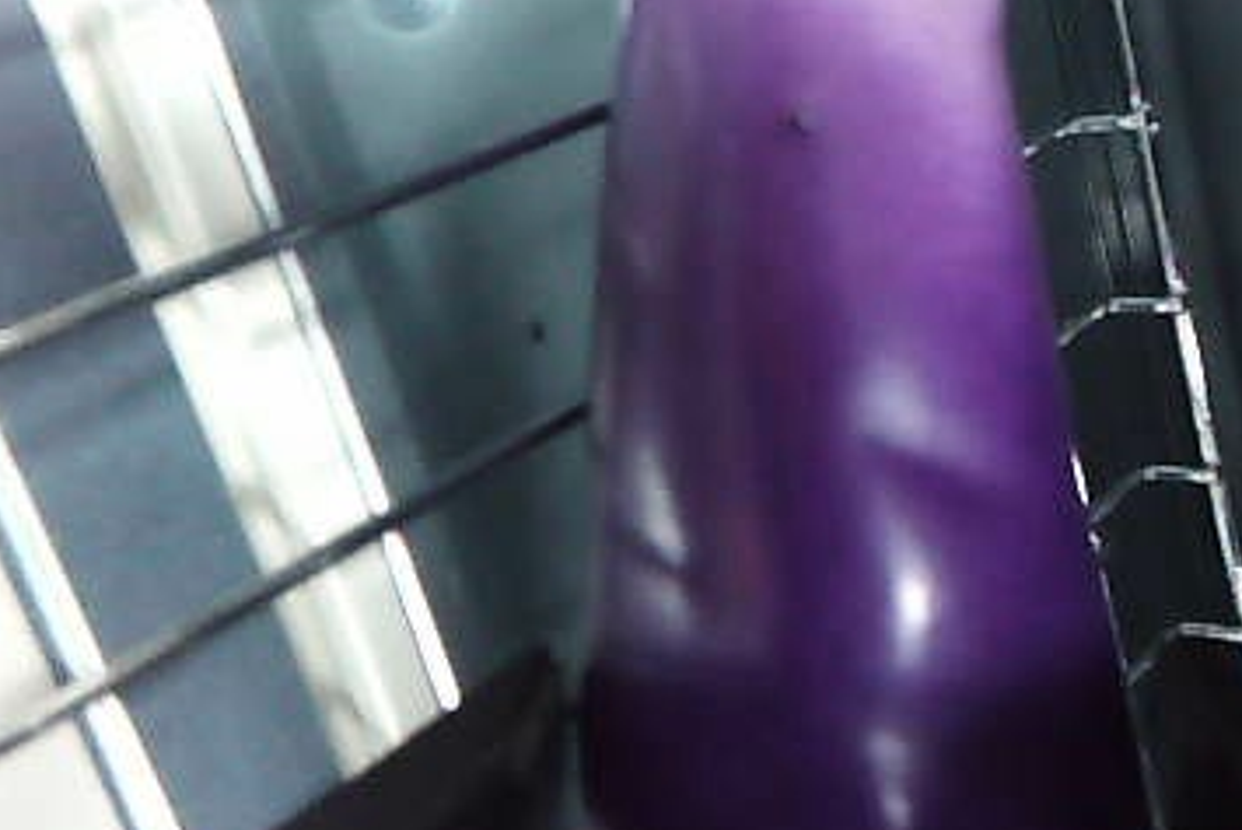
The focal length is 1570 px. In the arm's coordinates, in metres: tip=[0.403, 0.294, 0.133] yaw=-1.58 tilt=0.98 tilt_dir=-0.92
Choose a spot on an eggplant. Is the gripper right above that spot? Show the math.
Eggplant: pixel (830, 362)
Where the gripper would land: (194, 649)
Error right in the picture: about -0.022 m (measured in the arm's xy plane; from this camera angle, the point appears right of the landing spot)
Error up in the picture: about 0.023 m
Picture right, in the arm's axes = (cos(yaw), sin(yaw)) = (cos(-1.58), sin(-1.58)) = (-0.009, -1.000)
Picture up, in the arm's axes = (-sin(yaw), cos(yaw)) = (1.000, -0.009)
Move = error right * picture right + error up * picture up = -0.022 * (-0.009, -1.000) + 0.023 * (1.000, -0.009) = (0.023, 0.022) m
Goal = tip + move = (0.403, 0.294) + (0.023, 0.022) = (0.426, 0.316) m
Length of the move = sqrt(0.023^2 + 0.022^2) = 0.032 m
Lined up (within 0.02 m)? 0.032 >= 0.02, so no
